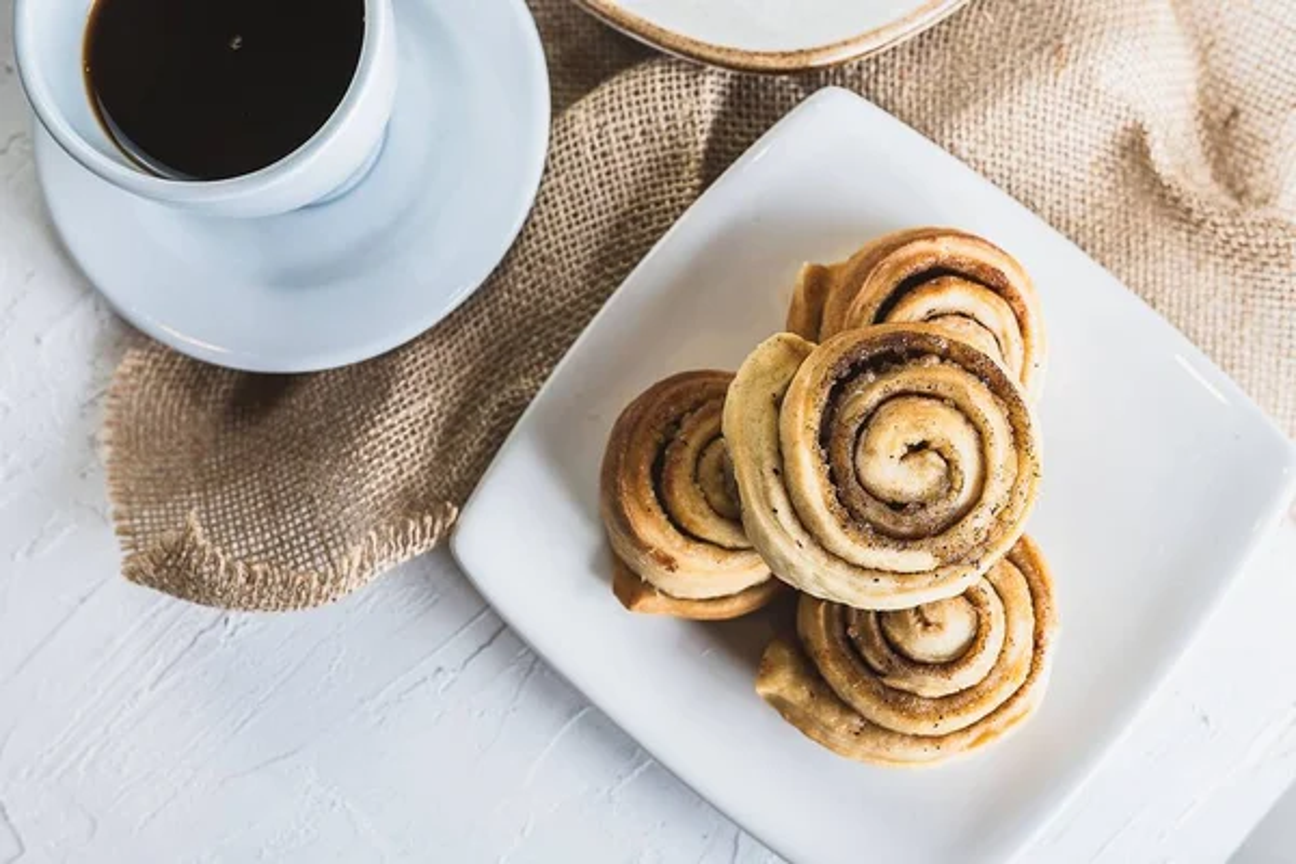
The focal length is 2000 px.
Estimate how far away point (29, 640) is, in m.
0.631
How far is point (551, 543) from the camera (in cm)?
59.5
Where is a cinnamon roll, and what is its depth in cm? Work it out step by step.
Pixel: (880, 463)
Edge pixels: (724, 428), (1033, 495)
Apparent span = √((1033 − 724)² + (495 − 428)²) = 316 px
Actual span ≈ 8.1 cm
Depth = focal length × actual span ÷ apparent span = 2000 × 8.1 ÷ 316 = 51.3 cm
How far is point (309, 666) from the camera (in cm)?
63.5
